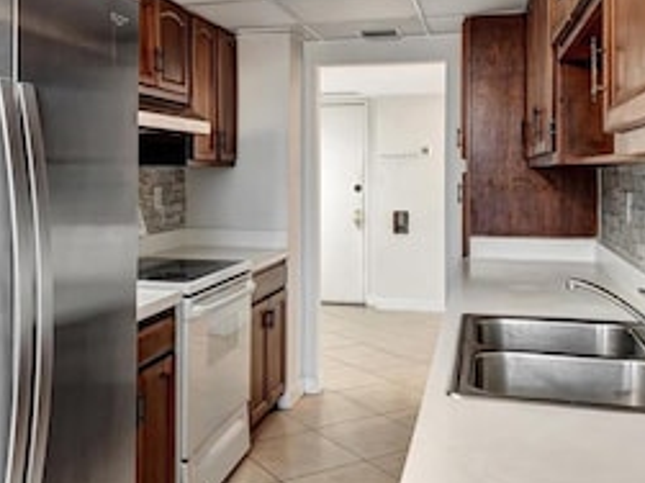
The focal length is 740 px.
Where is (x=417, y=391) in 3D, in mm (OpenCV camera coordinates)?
(558, 897, 4646)

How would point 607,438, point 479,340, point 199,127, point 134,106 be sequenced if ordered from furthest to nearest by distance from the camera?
point 199,127
point 479,340
point 134,106
point 607,438

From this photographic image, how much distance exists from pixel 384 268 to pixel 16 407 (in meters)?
6.09

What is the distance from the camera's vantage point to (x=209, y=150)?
3.93 m

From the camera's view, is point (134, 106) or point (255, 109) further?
point (255, 109)

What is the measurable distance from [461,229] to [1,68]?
3.40 meters

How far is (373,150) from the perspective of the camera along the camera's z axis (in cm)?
731

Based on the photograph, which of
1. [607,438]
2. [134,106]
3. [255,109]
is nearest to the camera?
[607,438]

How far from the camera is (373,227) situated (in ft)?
24.1

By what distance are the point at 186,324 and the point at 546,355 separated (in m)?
1.32

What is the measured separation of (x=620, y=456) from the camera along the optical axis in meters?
1.27

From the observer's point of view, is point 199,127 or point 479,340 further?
point 199,127

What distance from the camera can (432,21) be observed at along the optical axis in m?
4.02

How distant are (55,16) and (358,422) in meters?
3.11

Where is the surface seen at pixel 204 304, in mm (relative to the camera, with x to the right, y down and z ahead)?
(-477, 241, 2916)

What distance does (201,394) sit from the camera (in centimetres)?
295

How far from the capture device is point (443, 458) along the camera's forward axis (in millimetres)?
1231

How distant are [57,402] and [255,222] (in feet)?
9.18

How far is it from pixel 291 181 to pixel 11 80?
2.99 meters

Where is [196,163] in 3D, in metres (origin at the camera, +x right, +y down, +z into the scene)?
(-0.68, -0.42, 3.84)

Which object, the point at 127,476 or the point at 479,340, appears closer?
the point at 127,476

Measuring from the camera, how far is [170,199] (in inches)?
165

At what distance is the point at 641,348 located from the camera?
2203mm
